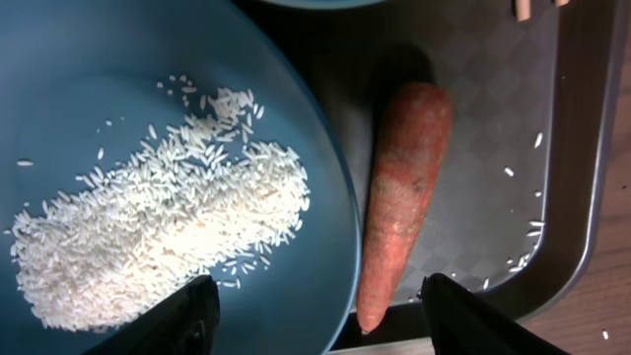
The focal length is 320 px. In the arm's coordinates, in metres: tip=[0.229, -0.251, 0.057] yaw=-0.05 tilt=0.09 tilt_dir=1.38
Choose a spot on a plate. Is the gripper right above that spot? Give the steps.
Plate: at (91, 53)
Where the gripper would land: (314, 218)
Gap right in the picture: about -0.086 m
Gap up in the picture: about 0.066 m
Picture right, in the arm's axes = (cos(yaw), sin(yaw)) = (cos(-0.05), sin(-0.05)) = (0.999, -0.050)
Picture up, in the arm's axes = (-sin(yaw), cos(yaw)) = (0.050, 0.999)
Move = gap right * picture right + gap up * picture up = -0.086 * (0.999, -0.050) + 0.066 * (0.050, 0.999) = (-0.083, 0.070) m
Goal = tip + move = (0.229, -0.251) + (-0.083, 0.070) = (0.146, -0.181) m
Distance to move = sqrt((-0.083)^2 + 0.070^2) = 0.109 m
Lined up (within 0.02 m)? 0.109 >= 0.02, so no
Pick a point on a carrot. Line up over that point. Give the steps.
Carrot: at (415, 131)
Where the gripper would land: (314, 218)
Gap right in the picture: about 0.036 m
Gap up in the picture: about 0.041 m
Picture right, in the arm's axes = (cos(yaw), sin(yaw)) = (cos(-0.05), sin(-0.05)) = (0.999, -0.050)
Picture up, in the arm's axes = (-sin(yaw), cos(yaw)) = (0.050, 0.999)
Move = gap right * picture right + gap up * picture up = 0.036 * (0.999, -0.050) + 0.041 * (0.050, 0.999) = (0.038, 0.039) m
Goal = tip + move = (0.229, -0.251) + (0.038, 0.039) = (0.267, -0.212) m
Distance to move = sqrt(0.038^2 + 0.039^2) = 0.054 m
Lined up to begin with (within 0.02 m)? 0.054 >= 0.02, so no
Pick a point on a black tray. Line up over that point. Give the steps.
Black tray: at (455, 43)
Where the gripper would land: (314, 218)
Gap right in the picture: about 0.055 m
Gap up in the picture: about 0.071 m
Picture right, in the arm's axes = (cos(yaw), sin(yaw)) = (cos(-0.05), sin(-0.05)) = (0.999, -0.050)
Picture up, in the arm's axes = (-sin(yaw), cos(yaw)) = (0.050, 0.999)
Move = gap right * picture right + gap up * picture up = 0.055 * (0.999, -0.050) + 0.071 * (0.050, 0.999) = (0.058, 0.068) m
Goal = tip + move = (0.229, -0.251) + (0.058, 0.068) = (0.287, -0.183) m
Distance to move = sqrt(0.058^2 + 0.068^2) = 0.089 m
Lined up to begin with (within 0.02 m)? 0.089 >= 0.02, so no
